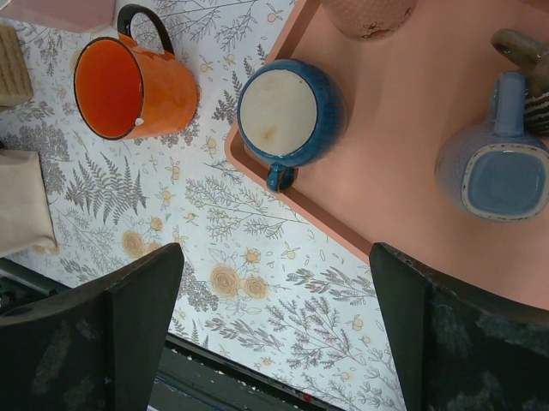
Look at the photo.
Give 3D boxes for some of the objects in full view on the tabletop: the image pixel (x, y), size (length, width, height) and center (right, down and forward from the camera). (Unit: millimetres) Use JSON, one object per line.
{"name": "orange mug", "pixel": [123, 90], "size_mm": [113, 83, 87], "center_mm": [-133, -127, 339]}

